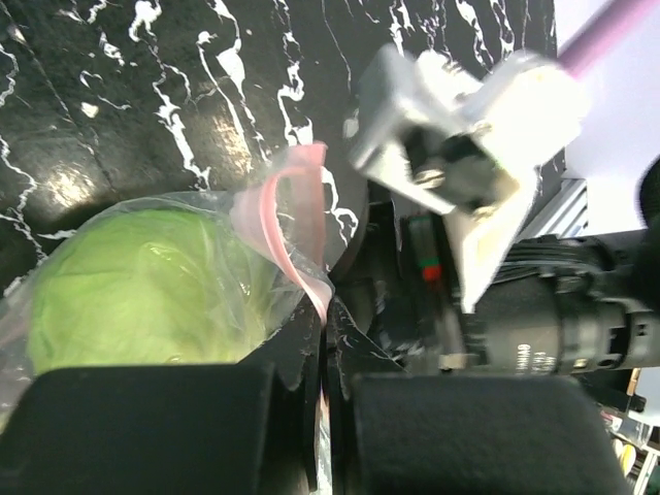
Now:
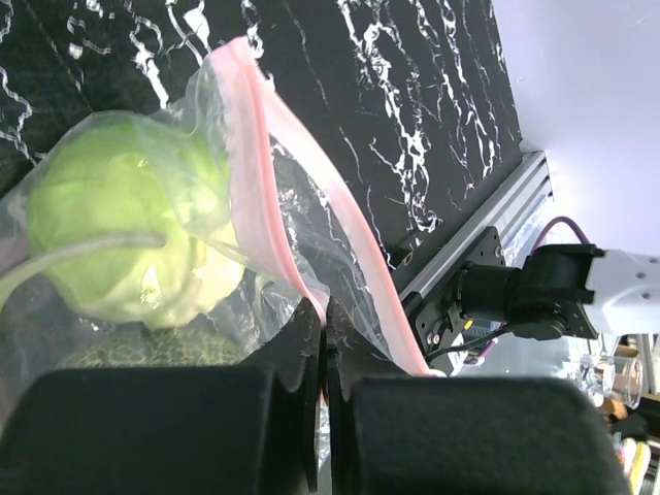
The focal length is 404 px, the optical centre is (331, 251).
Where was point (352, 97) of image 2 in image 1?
hidden
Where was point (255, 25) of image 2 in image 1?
[296, 63]
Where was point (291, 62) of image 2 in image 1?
[333, 103]
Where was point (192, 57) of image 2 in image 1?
[223, 106]
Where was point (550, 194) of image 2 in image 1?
[585, 225]
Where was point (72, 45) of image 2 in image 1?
[85, 103]
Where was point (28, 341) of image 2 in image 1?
hidden
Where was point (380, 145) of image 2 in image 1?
hidden
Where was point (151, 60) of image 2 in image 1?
[176, 113]
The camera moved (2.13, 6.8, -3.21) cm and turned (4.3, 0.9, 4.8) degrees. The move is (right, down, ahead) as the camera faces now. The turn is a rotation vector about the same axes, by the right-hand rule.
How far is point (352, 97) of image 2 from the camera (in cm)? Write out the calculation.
Match in image 1: hidden, so can't triangulate
Depth by eye ≈ 35.9 cm
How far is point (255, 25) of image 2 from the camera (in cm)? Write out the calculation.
Match in image 1: (296, 63)
Lens distortion: small
Without the rotation = (296, 63) rotated by (-4.3, -0.9, -4.8) degrees = (277, 102)
Shift in y = 102 - 25 = 77 px
Pixels from centre = 102 - 251 = -149 px
Depth = (focal length * move down - pixels from centre * move ahead) / shift = (404 * 6.8 - (-149) * (-3.21)) / 77 = (2747.2 - 478.29) / 77 = 2268.91 / 77 = 29.5 cm
